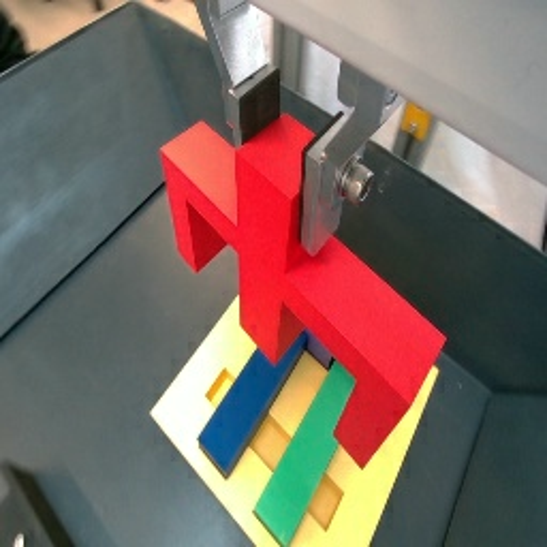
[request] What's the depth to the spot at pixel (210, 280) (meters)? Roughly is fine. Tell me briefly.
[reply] The spot at pixel (210, 280) appears at a camera distance of 0.49 m.
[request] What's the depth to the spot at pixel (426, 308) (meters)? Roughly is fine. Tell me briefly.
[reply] The spot at pixel (426, 308) appears at a camera distance of 0.44 m.
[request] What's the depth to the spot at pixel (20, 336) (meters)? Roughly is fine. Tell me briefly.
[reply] The spot at pixel (20, 336) appears at a camera distance of 0.45 m.
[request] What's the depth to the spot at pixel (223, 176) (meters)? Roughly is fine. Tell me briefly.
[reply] The spot at pixel (223, 176) appears at a camera distance of 0.18 m.
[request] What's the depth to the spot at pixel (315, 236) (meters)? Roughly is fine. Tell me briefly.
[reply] The spot at pixel (315, 236) appears at a camera distance of 0.13 m.
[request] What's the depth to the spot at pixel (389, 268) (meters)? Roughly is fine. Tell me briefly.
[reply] The spot at pixel (389, 268) appears at a camera distance of 0.45 m.
